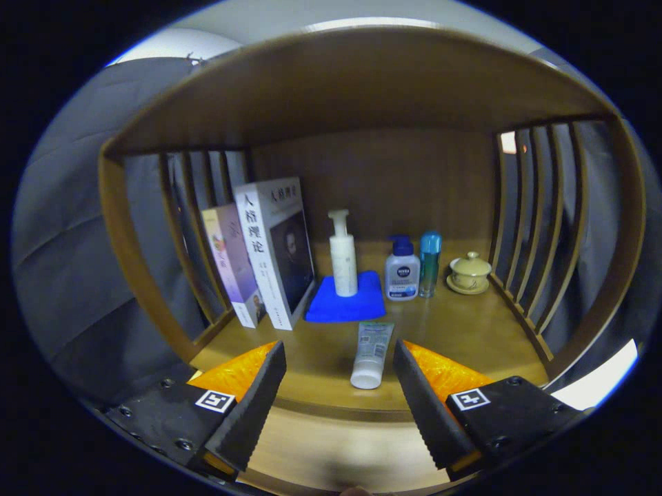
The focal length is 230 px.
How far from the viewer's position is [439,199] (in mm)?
384

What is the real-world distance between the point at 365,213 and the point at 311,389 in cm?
36.0

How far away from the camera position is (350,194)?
1.405 feet

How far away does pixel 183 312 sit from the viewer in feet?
2.29

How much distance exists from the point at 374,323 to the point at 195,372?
1.024 feet

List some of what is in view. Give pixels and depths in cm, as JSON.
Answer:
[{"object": "white tube", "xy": [371, 353], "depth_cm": 23.6}, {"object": "slim teal bottle", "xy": [429, 264], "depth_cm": 34.9}, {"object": "countertop", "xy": [482, 337], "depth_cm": 25.3}, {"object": "lidded cup", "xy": [469, 273], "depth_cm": 33.5}, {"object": "blue cloth", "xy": [344, 308], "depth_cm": 37.3}, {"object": "squat pump bottle", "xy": [403, 270], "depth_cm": 35.9}]

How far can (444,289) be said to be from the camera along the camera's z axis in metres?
0.40

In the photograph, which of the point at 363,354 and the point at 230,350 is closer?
the point at 363,354

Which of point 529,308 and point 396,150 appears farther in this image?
point 396,150

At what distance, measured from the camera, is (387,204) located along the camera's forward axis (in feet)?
1.37

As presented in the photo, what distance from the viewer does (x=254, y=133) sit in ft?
1.04

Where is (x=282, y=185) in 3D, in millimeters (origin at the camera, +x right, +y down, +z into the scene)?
(-81, -118, 355)

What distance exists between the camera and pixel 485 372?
0.627 ft

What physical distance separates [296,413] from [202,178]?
0.44 m

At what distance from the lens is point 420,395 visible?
78 millimetres

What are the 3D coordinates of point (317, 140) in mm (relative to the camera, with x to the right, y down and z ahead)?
(-29, -245, 403)

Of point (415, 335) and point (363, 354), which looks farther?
point (415, 335)

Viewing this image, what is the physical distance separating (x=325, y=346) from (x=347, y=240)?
0.20 metres
